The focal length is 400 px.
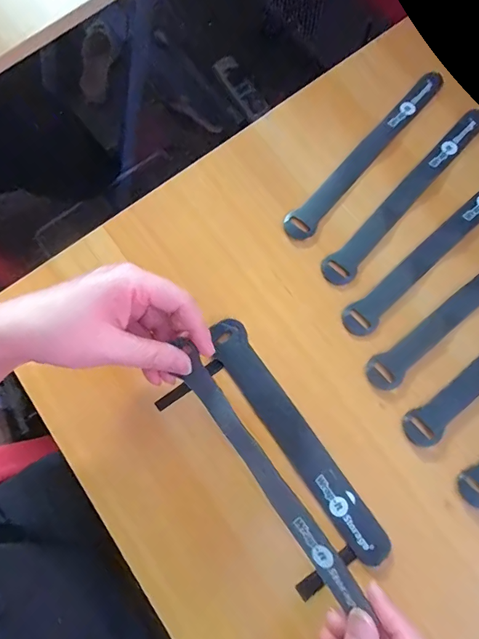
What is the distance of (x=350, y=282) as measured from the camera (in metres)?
0.32

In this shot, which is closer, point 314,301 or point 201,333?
point 201,333

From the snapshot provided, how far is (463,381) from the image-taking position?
303 millimetres

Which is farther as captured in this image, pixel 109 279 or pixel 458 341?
pixel 458 341

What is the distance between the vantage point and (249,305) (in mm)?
325

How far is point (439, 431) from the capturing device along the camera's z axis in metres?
0.29

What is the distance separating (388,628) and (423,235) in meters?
0.28

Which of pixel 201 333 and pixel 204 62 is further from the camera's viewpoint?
pixel 204 62

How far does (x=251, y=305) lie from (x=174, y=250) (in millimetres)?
80

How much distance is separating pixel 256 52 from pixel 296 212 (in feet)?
3.07

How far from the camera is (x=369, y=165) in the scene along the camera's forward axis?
14.07 inches

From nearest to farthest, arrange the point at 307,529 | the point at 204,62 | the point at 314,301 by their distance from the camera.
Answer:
the point at 307,529, the point at 314,301, the point at 204,62

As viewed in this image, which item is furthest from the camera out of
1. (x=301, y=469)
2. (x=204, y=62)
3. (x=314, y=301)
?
(x=204, y=62)

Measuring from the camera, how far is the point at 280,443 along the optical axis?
0.30 metres

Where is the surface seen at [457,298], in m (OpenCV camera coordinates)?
(0.176, -0.017, 0.321)

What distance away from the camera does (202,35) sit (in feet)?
3.26

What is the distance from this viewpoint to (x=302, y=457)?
0.29 m

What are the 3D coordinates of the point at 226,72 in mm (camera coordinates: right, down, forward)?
(-35, -648, 1048)

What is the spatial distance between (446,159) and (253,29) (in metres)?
0.89

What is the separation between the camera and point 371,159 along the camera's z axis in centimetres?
35.9

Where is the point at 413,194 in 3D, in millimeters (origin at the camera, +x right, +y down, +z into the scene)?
(152, -109, 348)

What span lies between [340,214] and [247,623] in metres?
0.32

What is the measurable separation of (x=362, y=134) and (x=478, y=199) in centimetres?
11.7
